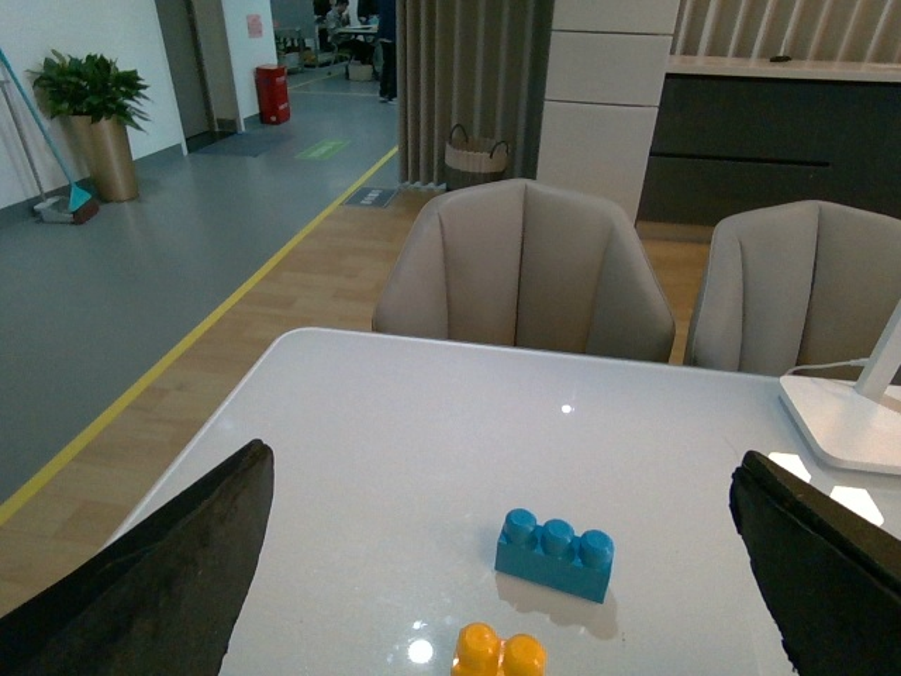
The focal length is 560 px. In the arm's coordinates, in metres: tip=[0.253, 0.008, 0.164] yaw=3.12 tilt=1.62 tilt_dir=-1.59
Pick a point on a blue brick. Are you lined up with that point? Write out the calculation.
Blue brick: at (545, 555)
Going straight down, the gripper lands: below the image
Gap right in the image ≈ 0.075 m
Gap up in the image ≈ 0.246 m
Image right, in the arm's axes = (cos(yaw), sin(yaw)) = (cos(3.12), sin(3.12)) = (-1.000, 0.022)
Image up, in the arm's axes = (-sin(yaw), cos(yaw)) = (-0.022, -1.000)
Move = gap right * image right + gap up * image up = 0.075 * (-1.000, 0.022) + 0.246 * (-0.022, -1.000) = (-0.080, -0.244) m
Goal = tip + move = (0.253, 0.008) + (-0.080, -0.244) = (0.173, -0.236) m
Distance to move = sqrt((-0.080)^2 + (-0.244)^2) = 0.257 m
Lined up (within 0.02 m)? 0.257 >= 0.02, so no
